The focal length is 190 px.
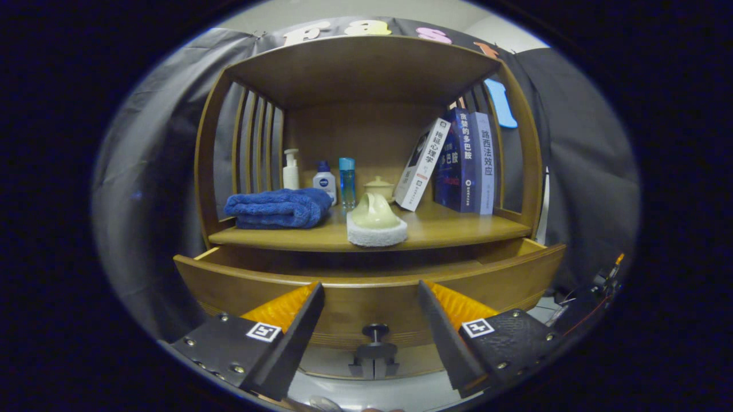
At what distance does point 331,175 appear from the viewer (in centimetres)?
48.5

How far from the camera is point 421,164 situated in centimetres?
37.9

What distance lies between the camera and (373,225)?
214mm

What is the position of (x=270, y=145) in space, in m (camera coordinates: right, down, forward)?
(-0.280, -0.214, 0.428)

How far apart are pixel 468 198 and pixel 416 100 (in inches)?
15.38

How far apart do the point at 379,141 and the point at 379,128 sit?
0.048 m

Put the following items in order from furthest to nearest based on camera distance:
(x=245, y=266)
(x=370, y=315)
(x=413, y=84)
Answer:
(x=413, y=84)
(x=245, y=266)
(x=370, y=315)

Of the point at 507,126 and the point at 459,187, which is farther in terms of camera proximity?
the point at 507,126

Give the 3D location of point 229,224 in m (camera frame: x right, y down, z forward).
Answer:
(-0.269, 0.024, 0.279)

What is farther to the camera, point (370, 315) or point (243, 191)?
point (243, 191)

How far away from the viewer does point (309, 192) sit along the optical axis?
12.98 inches

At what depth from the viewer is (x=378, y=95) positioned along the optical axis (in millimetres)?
443

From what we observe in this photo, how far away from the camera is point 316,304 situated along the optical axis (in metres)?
0.115

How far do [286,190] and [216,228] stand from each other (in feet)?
0.591

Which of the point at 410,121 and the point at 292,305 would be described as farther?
the point at 410,121

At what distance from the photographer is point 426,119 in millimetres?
515

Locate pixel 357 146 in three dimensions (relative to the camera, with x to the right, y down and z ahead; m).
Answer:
(-0.044, -0.232, 0.534)

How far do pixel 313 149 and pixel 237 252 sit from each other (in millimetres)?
415

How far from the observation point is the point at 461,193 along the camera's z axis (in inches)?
14.33

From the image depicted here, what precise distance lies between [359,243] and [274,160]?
0.421m

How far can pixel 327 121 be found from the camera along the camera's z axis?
0.511 metres

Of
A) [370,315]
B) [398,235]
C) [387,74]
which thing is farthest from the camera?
[387,74]

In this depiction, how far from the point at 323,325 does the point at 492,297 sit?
0.570 ft
